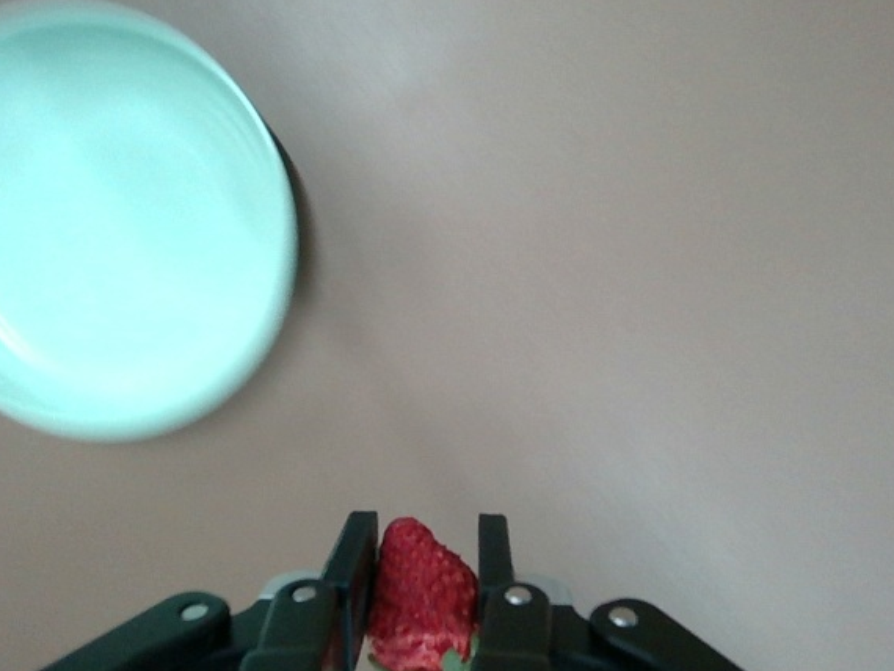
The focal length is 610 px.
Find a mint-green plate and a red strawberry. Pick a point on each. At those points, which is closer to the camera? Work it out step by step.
Mint-green plate: at (126, 213), depth ≈ 30.5 cm
Red strawberry: at (422, 616), depth ≈ 13.5 cm
Depths: 13.5 < 30.5
Closer: red strawberry
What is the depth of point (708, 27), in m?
0.295
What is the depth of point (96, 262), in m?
0.307
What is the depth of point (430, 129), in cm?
30.2
